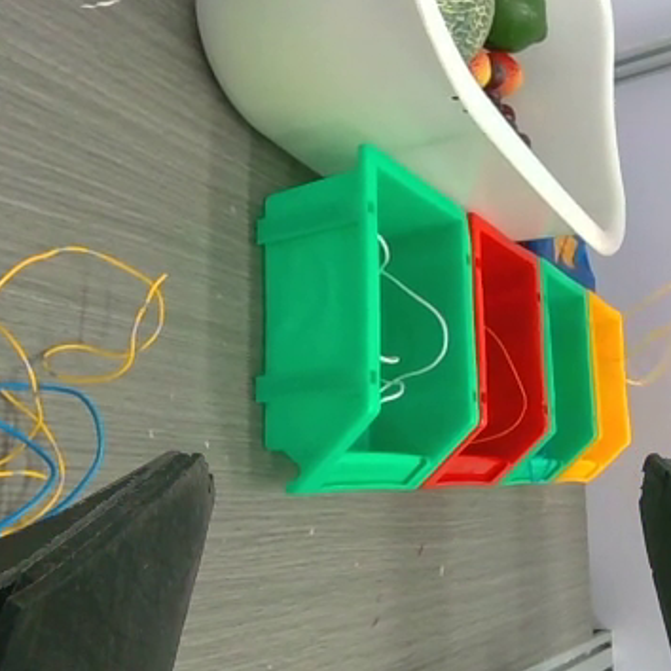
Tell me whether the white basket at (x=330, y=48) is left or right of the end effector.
Left!
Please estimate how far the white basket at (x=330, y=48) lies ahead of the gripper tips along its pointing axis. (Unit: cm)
25.9 cm.
